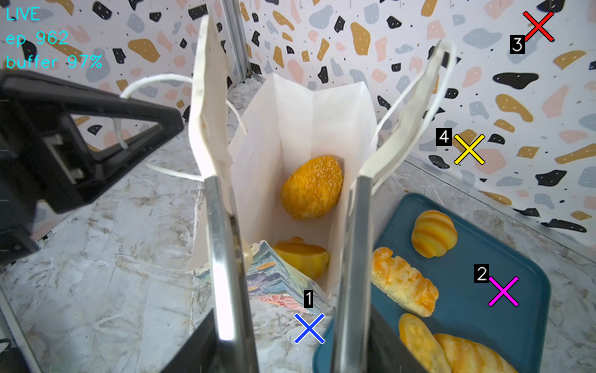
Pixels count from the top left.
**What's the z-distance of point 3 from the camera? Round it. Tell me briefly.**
29 cm, roughly.

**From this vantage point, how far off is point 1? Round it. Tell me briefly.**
Estimated at 35 cm.

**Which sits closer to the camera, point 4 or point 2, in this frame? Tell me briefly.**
It's point 2.

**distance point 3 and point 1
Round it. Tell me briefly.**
About 53 cm.

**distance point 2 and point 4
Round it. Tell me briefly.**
Just about 26 cm.

